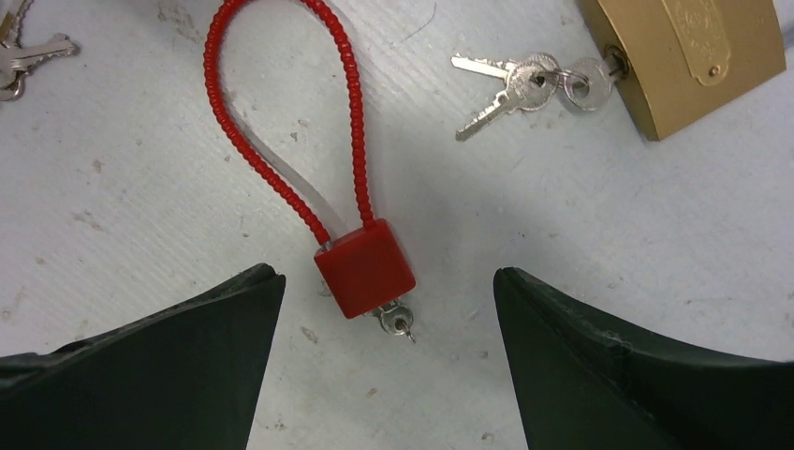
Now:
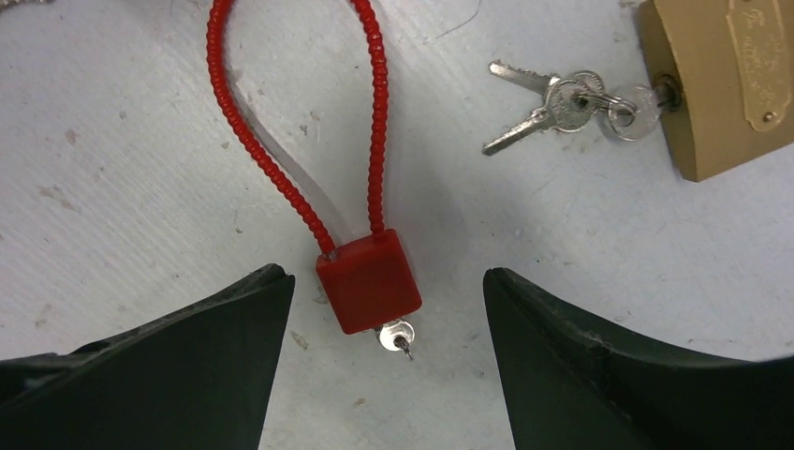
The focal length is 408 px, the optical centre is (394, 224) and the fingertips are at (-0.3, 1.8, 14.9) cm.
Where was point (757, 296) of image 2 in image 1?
[747, 250]
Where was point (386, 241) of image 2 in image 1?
[375, 227]
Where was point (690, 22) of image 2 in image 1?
out of view
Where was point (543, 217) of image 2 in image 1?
[522, 194]
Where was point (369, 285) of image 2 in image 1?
[364, 269]
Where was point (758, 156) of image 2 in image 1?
[713, 109]
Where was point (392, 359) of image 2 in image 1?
[398, 345]
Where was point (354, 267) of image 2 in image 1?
[348, 255]
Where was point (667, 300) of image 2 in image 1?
[657, 262]
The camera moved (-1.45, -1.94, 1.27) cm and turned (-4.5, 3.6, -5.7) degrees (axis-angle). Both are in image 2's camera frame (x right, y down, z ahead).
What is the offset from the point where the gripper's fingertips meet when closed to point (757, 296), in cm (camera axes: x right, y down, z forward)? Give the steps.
In image 1: (747, 250)
Lens distortion: small
Without the rotation = (747, 250) rotated by (4.5, -3.6, 5.7) degrees = (700, 249)
Parallax in x = 700 - 757 = -57 px
Pixels from centre = 700 - 394 = 306 px
Depth = (focal length * move right - pixels from centre * move ahead) / parallax = (408 * (-1.45) - 306 * 1.27) / (-57) = (-591.6 - 388.62) / (-57) = -980.22 / (-57) = 17.2 cm
Right of the camera ~ 15.6 cm
Down from the camera ~ 3.1 cm
Offset = (right, down, depth) - fingertips = (15.6, 3.1, 17.2) - (-0.3, 1.8, 14.9) = (15.9, 1.3, 2.3) cm
Between the fingers? no
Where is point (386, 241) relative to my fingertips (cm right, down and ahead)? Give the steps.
In image 1: (375, 227)
Lens distortion: small
Without the rotation = (375, 227) rotated by (4.5, -3.6, 5.7) degrees = (351, 192)
Parallax in y = 192 - 241 = -49 px
Pixels from centre = 192 - 224 = -32 px
Depth = (focal length * move down - pixels from centre * move ahead) / parallax = (408 * (-1.94) - (-32) * 1.27) / (-49) = (-791.52 - (-40.64)) / (-49) = -750.88 / (-49) = 15.3 cm
Right of the camera = (x - centre x) * depth / focal length = (386 - 394) * 15.3 / 408 = -0.3 cm
Down from the camera = (y - centre y) * depth / focal length = (241 - 224) * 15.3 / 408 = 0.6 cm
Offset = (right, down, depth) - fingertips = (-0.3, 0.6, 15.3) - (-0.3, 1.8, 14.9) = (0.0, -1.2, 0.4) cm
Between the fingers? maybe
